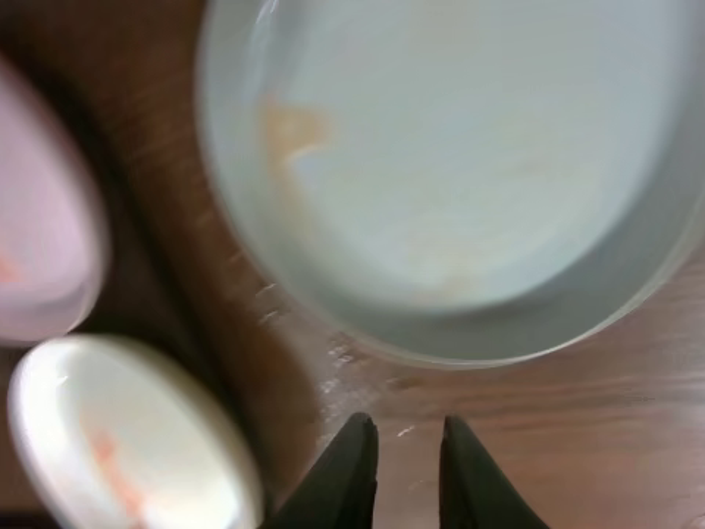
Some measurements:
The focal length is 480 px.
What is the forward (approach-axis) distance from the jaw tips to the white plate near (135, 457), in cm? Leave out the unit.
16.1
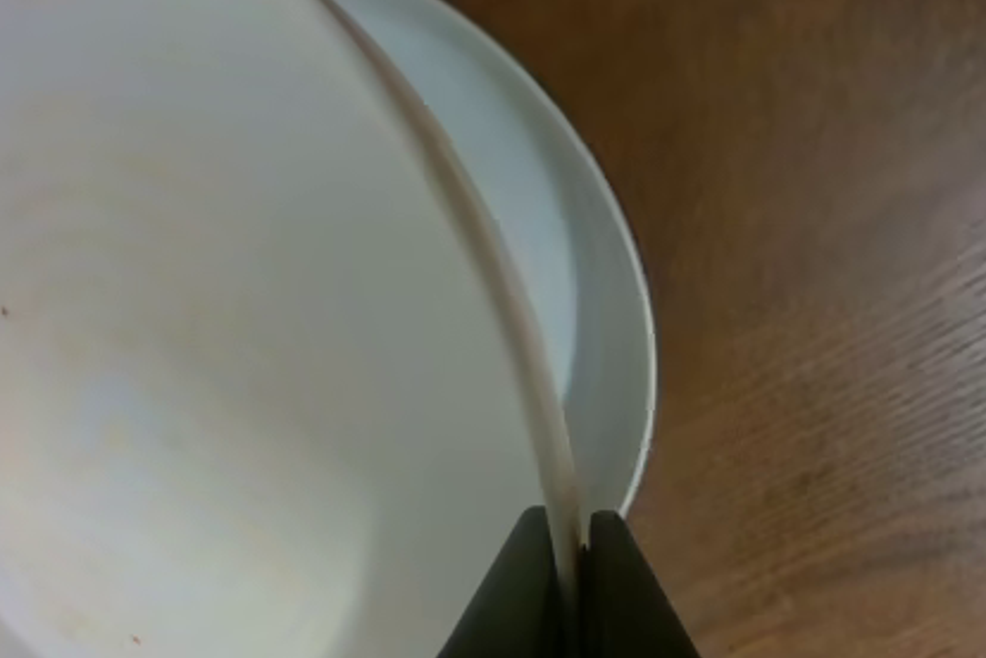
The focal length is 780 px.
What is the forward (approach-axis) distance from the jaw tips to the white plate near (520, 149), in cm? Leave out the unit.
9.8
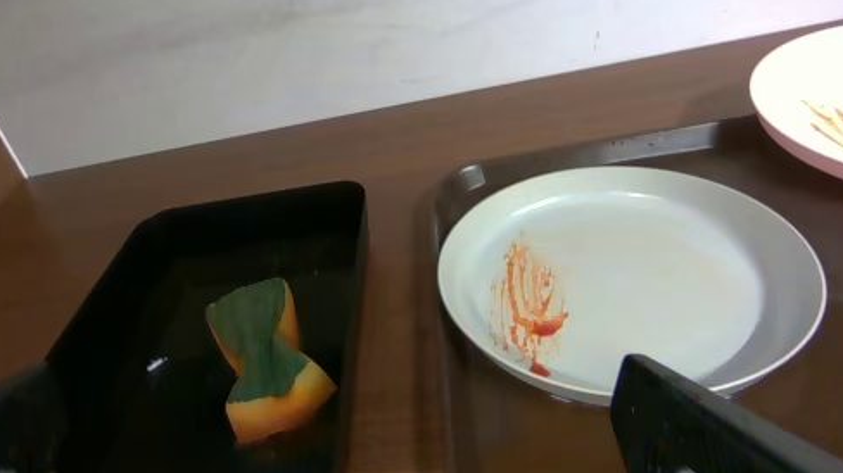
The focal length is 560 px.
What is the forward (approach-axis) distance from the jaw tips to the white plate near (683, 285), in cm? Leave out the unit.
18.1
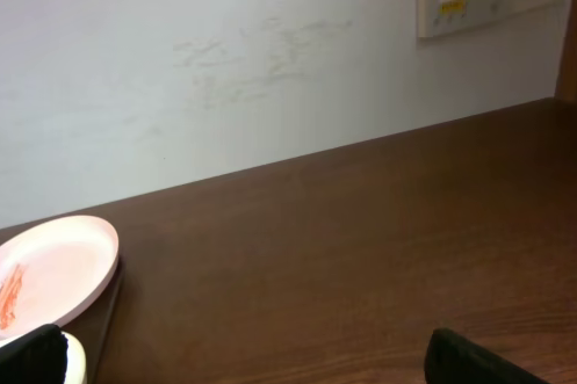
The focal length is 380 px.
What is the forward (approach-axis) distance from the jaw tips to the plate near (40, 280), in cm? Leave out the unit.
29.0
